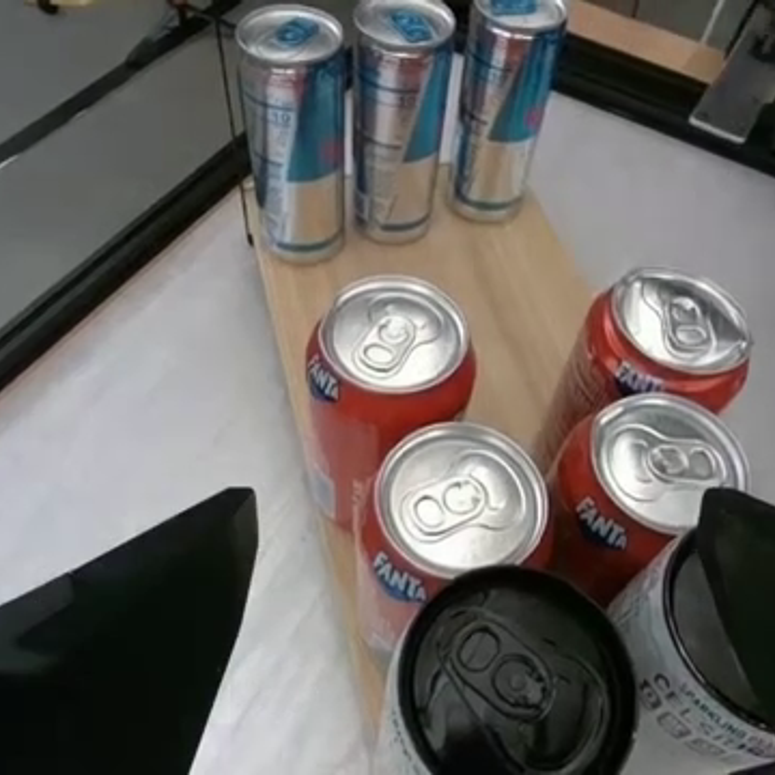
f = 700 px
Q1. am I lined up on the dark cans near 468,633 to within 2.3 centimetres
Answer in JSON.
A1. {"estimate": false}

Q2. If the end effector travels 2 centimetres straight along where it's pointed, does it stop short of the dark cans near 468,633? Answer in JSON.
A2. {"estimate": true}

